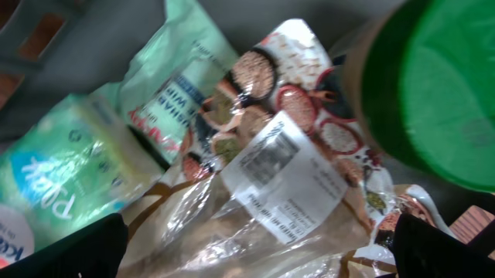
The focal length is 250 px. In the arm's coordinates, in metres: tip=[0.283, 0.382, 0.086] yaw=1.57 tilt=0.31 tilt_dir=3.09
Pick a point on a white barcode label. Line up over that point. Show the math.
White barcode label: at (286, 184)
Spot straight below the gripper: (246, 211)
Offset right in the picture ≈ 0.017 m
Offset up in the picture ≈ 0.013 m
Picture right, in the arm's axes = (cos(yaw), sin(yaw)) = (cos(1.57), sin(1.57)) = (0.001, 1.000)
Picture up, in the arm's axes = (-sin(yaw), cos(yaw)) = (-1.000, 0.001)
Move = offset right × picture right + offset up × picture up = 0.017 × (0.001, 1.000) + 0.013 × (-1.000, 0.001) = (-0.013, 0.017) m
Target = tip + move = (0.283, 0.382) + (-0.013, 0.017) = (0.270, 0.399) m
Distance to move = √((-0.013)² + 0.017²) = 0.021 m
Already lined up (within 0.02 m)? 0.021 ≥ 0.02, so no
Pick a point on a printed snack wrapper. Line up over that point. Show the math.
Printed snack wrapper: at (295, 201)
Spot straight below the gripper: (246, 211)
Offset right in the picture ≈ 0.021 m
Offset up in the picture ≈ 0.005 m
Picture right, in the arm's axes = (cos(yaw), sin(yaw)) = (cos(1.57), sin(1.57)) = (0.001, 1.000)
Picture up, in the arm's axes = (-sin(yaw), cos(yaw)) = (-1.000, 0.001)
Move = offset right × picture right + offset up × picture up = 0.021 × (0.001, 1.000) + 0.005 × (-1.000, 0.001) = (-0.005, 0.021) m
Target = tip + move = (0.283, 0.382) + (-0.005, 0.021) = (0.278, 0.403) m
Distance to move = √((-0.005)² + 0.021²) = 0.022 m
Already lined up (within 0.02 m)? 0.022 ≥ 0.02, so no
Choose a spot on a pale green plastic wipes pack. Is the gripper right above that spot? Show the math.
Pale green plastic wipes pack: at (186, 58)
Spot straight below the gripper: (246, 211)
Offset right in the picture ≈ -0.030 m
Offset up in the picture ≈ 0.068 m
Picture right, in the arm's axes = (cos(yaw), sin(yaw)) = (cos(1.57), sin(1.57)) = (0.001, 1.000)
Picture up, in the arm's axes = (-sin(yaw), cos(yaw)) = (-1.000, 0.001)
Move = offset right × picture right + offset up × picture up = -0.030 × (0.001, 1.000) + 0.068 × (-1.000, 0.001) = (-0.068, -0.030) m
Target = tip + move = (0.283, 0.382) + (-0.068, -0.030) = (0.215, 0.352) m
Distance to move = √((-0.068)² + (-0.030)²) = 0.074 m
Lined up (within 0.02 m)? 0.074 ≥ 0.02, so no
